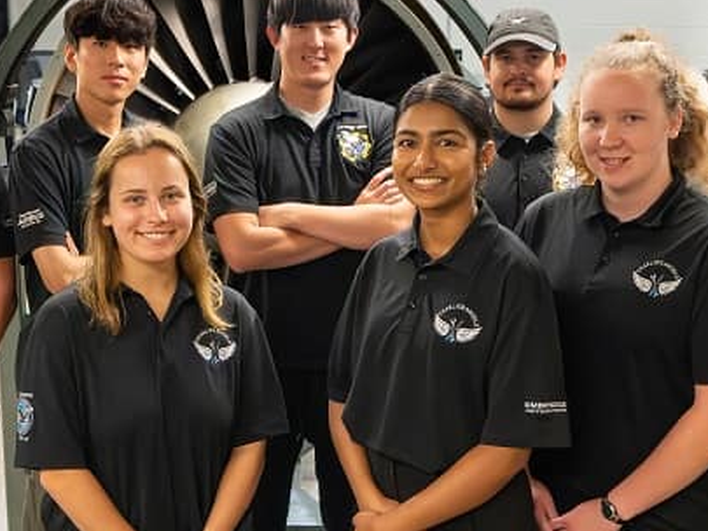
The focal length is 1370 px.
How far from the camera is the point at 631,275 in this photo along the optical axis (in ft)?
7.19

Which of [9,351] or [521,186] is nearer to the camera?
[521,186]

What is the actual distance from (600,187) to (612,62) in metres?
0.21

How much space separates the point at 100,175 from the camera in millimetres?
2250

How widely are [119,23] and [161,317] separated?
0.91m

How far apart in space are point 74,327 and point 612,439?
0.89 meters

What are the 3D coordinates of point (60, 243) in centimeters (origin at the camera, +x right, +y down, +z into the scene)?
(-62, -5, 287)

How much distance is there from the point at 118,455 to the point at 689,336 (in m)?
0.93

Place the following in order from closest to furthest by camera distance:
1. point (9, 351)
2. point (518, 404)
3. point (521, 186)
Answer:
point (518, 404)
point (521, 186)
point (9, 351)

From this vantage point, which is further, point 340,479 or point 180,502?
point 340,479

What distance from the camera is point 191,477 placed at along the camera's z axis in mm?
2232

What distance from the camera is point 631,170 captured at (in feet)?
7.20

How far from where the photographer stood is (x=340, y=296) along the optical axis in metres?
2.99

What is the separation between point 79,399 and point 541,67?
3.90ft

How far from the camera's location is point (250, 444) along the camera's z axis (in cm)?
231

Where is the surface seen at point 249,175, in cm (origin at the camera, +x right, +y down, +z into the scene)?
(-23, -19, 296)

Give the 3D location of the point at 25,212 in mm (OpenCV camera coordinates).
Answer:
(-698, -112, 2887)

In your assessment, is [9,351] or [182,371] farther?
[9,351]

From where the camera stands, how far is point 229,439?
7.50ft

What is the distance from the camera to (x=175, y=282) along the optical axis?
2256mm

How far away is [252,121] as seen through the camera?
2989 mm

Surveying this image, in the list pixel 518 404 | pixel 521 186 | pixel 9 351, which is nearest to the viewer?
pixel 518 404

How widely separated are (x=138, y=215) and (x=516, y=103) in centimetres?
96
